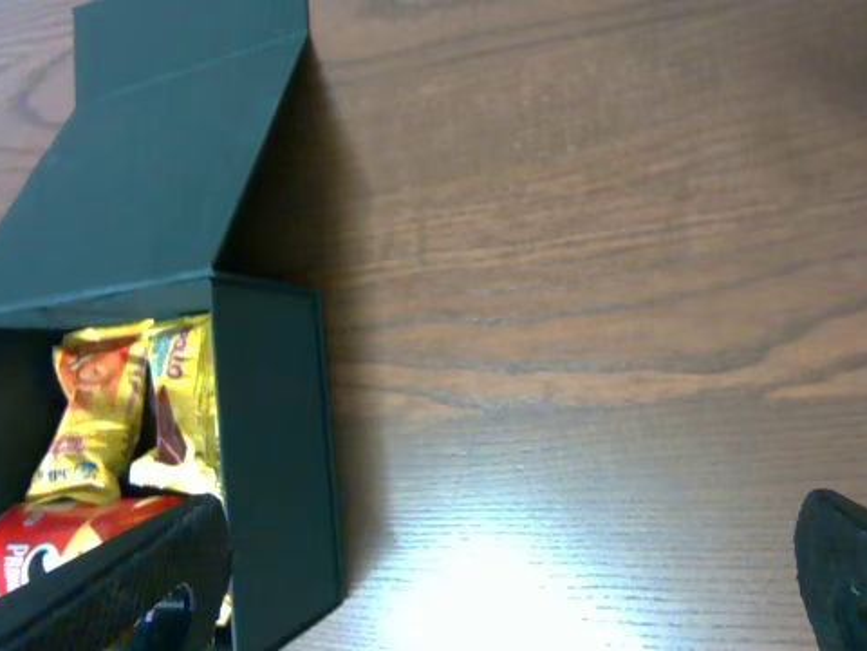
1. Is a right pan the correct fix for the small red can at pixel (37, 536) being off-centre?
no
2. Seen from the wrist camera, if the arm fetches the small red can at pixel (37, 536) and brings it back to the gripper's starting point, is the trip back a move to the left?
no
